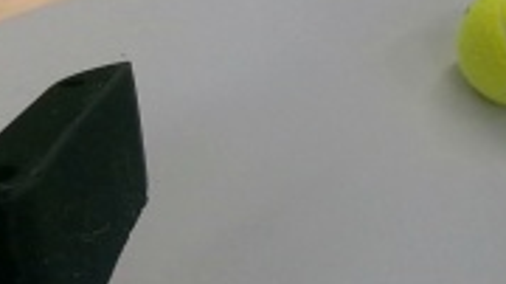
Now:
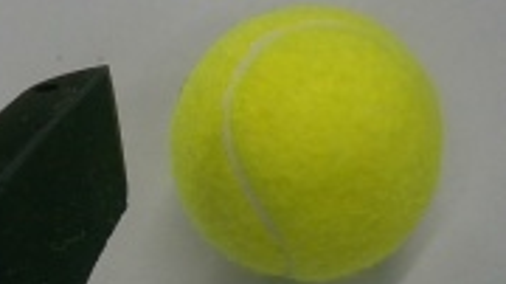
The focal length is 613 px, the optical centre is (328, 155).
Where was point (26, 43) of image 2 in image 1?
[369, 7]
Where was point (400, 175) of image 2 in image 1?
out of view
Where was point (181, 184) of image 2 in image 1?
[467, 44]
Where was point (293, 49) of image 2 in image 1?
out of view
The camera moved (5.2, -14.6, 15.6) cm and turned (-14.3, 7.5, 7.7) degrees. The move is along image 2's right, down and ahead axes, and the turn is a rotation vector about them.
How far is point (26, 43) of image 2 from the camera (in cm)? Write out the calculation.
In image 1: (369, 7)
Lens distortion: small
With the camera's turn undone = (369, 7) rotated by (14.3, -7.5, -7.7) degrees = (255, -169)
Parallax in x = 255 - 26 = 229 px
Pixels from centre = 255 - 328 = -73 px
Depth = (focal length × move right - pixels from centre × move ahead) / parallax = (613 × 5.2 - (-73) × 15.6) / 229 = (3187.6 - (-1138.8)) / 229 = 4326.4 / 229 = 18.9 cm
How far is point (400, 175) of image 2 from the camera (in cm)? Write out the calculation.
In image 1: out of view, so can't triangulate
Depth by eye ≈ 12.9 cm
